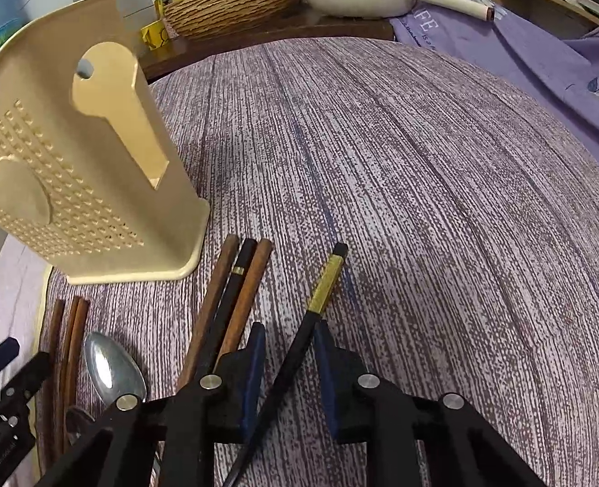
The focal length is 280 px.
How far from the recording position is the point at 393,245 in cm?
15.0

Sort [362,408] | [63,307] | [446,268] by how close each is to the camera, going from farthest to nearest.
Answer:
1. [63,307]
2. [446,268]
3. [362,408]

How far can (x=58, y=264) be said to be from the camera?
15.3 centimetres

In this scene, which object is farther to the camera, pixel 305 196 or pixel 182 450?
pixel 305 196

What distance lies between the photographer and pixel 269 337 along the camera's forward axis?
0.133 meters

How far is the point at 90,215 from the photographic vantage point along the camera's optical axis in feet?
0.358

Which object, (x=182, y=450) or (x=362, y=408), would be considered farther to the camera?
(x=362, y=408)

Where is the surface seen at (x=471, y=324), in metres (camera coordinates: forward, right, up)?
(0.118, 0.087, -0.039)

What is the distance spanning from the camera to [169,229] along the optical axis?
14.0 centimetres

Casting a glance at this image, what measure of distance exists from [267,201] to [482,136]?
0.196m

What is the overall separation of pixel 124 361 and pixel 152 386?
0.069 feet

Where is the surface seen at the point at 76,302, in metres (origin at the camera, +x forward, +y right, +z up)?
(0.158, -0.166, -0.042)

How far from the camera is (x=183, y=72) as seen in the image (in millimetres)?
378

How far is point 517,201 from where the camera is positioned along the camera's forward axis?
154mm

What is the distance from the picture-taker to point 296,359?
12.2cm

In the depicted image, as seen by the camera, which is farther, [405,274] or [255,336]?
[405,274]

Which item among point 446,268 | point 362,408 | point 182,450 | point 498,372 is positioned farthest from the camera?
point 446,268

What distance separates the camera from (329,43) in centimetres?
37.5

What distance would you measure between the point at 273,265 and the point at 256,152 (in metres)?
0.108

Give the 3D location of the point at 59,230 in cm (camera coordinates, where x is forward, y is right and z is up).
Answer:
(11.6, -13.5, 0.9)

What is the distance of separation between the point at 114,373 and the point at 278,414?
3.56 inches

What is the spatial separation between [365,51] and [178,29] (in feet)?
1.791
